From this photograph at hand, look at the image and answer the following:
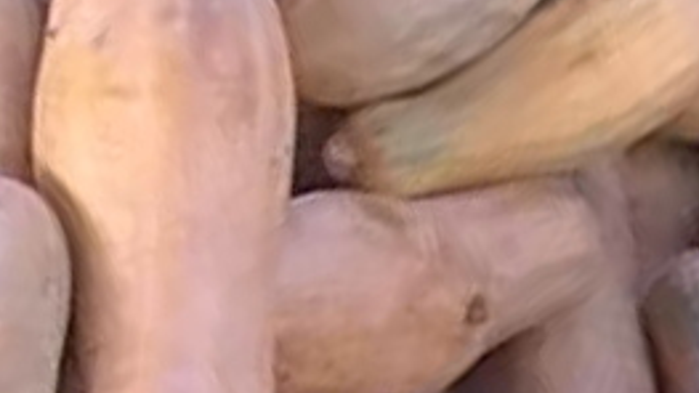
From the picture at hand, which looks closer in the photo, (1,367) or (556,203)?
(1,367)

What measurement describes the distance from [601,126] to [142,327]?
14.59 inches

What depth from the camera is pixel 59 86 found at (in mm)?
811

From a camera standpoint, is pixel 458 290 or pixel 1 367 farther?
pixel 458 290

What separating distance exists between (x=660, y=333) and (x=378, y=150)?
254 millimetres

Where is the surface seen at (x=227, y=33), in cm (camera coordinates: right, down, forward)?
(-5.8, -7.8, 80.6)

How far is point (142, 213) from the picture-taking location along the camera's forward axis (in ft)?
2.549

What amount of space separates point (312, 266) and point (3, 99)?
0.183 meters

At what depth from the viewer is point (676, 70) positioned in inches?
41.41

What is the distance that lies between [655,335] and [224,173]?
44.8cm

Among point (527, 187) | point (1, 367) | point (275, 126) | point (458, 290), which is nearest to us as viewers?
point (1, 367)

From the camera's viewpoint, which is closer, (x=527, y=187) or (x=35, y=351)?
(x=35, y=351)

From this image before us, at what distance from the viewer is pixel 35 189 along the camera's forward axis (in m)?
0.796

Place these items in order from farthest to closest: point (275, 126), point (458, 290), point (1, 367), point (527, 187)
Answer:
point (527, 187)
point (458, 290)
point (275, 126)
point (1, 367)

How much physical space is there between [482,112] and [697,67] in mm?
140

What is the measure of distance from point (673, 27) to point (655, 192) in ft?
0.744

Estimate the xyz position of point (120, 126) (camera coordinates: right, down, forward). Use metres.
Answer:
(-0.107, -0.033, 0.790)

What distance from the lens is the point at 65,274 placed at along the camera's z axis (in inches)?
30.85

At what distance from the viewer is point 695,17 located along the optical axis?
1051mm

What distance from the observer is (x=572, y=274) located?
105.1 centimetres

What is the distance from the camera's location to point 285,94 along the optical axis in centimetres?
81.3

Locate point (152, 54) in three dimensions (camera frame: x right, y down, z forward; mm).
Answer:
(-93, -67, 794)

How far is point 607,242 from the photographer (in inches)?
43.41
